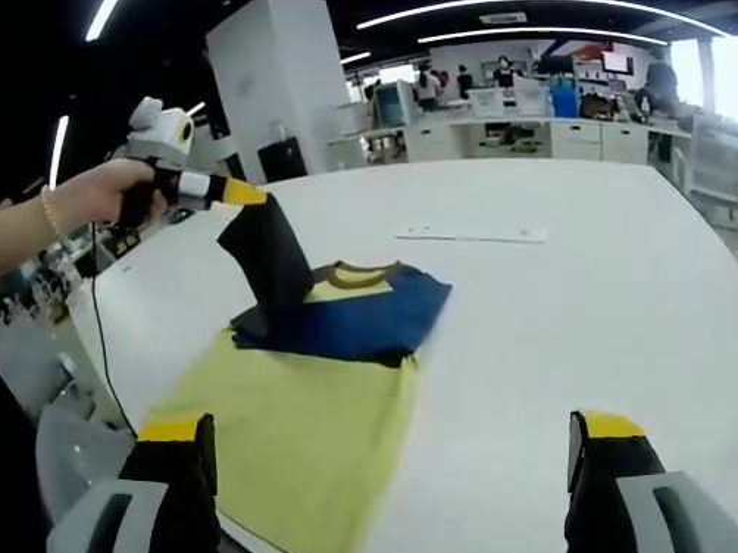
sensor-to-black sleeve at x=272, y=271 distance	34.7 centimeters.
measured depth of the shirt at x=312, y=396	33.9 centimeters.
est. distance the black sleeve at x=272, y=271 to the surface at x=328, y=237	38.2 centimeters.
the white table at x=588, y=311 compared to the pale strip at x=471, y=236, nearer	The white table.
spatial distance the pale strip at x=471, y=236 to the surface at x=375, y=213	28.6 centimeters.
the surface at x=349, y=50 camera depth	506.5 centimeters.
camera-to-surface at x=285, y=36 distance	230.0 centimeters.
